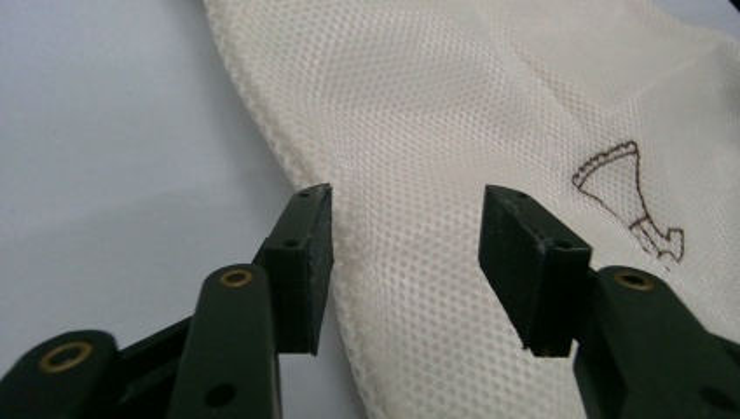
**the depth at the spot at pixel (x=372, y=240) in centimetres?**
14.7 centimetres

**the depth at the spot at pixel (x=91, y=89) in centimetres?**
14.9 centimetres

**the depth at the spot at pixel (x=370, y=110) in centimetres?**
18.0 centimetres

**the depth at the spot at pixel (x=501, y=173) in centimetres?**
19.1 centimetres

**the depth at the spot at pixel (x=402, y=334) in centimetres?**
13.2 centimetres

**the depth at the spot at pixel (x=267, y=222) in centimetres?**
15.1 centimetres

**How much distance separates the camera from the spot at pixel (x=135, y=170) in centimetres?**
14.2 centimetres

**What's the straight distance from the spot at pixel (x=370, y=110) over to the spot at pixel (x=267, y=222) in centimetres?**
7.3 centimetres

